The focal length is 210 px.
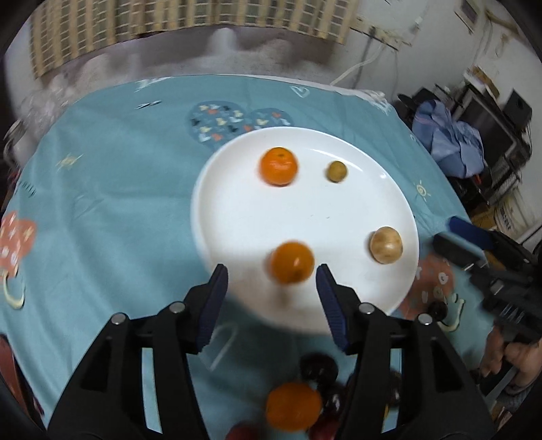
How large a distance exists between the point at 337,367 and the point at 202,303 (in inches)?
5.53

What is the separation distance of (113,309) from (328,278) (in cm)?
18.6

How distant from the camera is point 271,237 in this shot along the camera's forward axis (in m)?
0.207

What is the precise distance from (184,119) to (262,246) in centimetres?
23.4

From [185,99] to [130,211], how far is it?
0.241m

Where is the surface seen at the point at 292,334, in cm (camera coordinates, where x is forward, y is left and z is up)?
(16.3, -1.9, -10.6)

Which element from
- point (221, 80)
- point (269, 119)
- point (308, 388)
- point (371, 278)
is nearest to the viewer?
point (308, 388)

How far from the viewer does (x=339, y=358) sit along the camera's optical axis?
0.154 m

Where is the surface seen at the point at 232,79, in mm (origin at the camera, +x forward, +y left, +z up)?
(385, 85, 300)

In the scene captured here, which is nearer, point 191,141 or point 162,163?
point 162,163

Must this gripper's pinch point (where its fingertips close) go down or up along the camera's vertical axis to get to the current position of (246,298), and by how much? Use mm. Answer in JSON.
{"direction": "down", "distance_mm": 28}

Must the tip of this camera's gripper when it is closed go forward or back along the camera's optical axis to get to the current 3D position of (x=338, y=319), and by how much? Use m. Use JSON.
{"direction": "back", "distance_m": 0.054}

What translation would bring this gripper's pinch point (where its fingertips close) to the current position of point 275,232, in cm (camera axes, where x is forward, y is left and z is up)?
(8.1, -0.5, 1.7)

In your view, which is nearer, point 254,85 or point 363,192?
point 363,192

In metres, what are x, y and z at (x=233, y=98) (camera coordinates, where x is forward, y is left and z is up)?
(0.329, 0.068, 0.209)

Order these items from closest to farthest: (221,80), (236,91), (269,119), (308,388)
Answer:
(308,388), (269,119), (236,91), (221,80)

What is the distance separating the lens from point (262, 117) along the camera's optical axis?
0.312 meters

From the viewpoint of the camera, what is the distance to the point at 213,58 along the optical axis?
2.284 ft

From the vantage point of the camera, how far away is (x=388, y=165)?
1.008 ft

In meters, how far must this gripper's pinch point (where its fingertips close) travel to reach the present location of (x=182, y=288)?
0.093

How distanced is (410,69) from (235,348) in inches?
56.02

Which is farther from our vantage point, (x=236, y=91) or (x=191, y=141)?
(x=236, y=91)

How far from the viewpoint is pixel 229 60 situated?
72.5 cm

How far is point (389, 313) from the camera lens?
5.97 inches

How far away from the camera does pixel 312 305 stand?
17.3 centimetres

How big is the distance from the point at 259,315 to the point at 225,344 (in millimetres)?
50

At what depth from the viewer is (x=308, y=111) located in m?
0.351
